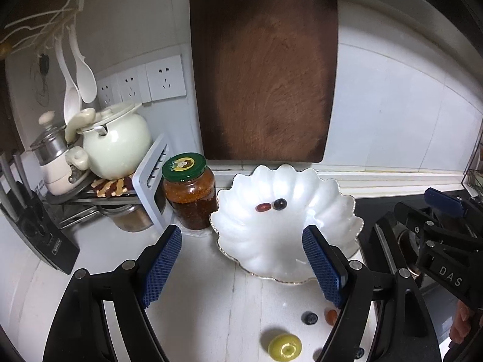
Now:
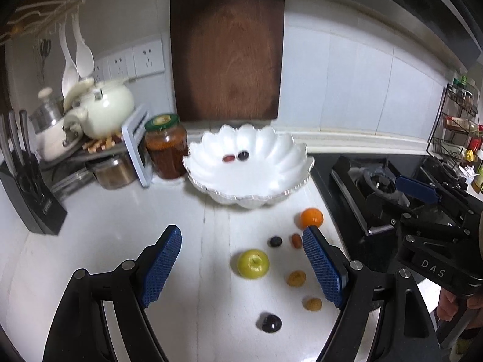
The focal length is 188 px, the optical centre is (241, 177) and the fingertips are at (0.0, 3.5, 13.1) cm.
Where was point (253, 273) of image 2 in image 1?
[284, 359]
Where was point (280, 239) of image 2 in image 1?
[316, 316]
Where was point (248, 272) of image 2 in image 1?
[279, 357]
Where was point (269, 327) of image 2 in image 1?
out of view
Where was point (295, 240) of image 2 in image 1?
[330, 316]
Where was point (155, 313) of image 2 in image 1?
out of view
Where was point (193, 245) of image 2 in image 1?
[219, 317]
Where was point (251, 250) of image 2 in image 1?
[285, 334]
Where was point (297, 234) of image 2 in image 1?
[333, 308]
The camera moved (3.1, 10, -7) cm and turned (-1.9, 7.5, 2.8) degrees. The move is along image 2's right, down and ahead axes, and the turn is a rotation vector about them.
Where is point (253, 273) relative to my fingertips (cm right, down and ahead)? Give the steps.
Same point in image 1: (284, 359)
Lens distortion: too large to triangulate
Depth by eye ≈ 24.0 cm
Right of the camera ≈ 1.7 cm
Down from the camera ≈ 13.6 cm
From the fingertips = (right, down, depth) − fingertips = (1.7, 13.6, 24.0) − (0.0, 3.5, 13.1) = (1.7, 10.1, 10.9) cm
Between the fingers? no
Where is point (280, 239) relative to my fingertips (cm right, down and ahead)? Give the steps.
Same point in image 1: (316, 316)
Lens distortion: too large to triangulate
Depth by eye ≈ 30.7 cm
Right of the camera ≈ 6.7 cm
Down from the camera ≈ 10.7 cm
From the fingertips = (right, down, depth) − fingertips = (6.7, 10.7, 30.7) − (0.0, 3.5, 13.1) = (6.7, 7.2, 17.6) cm
Between the fingers? no
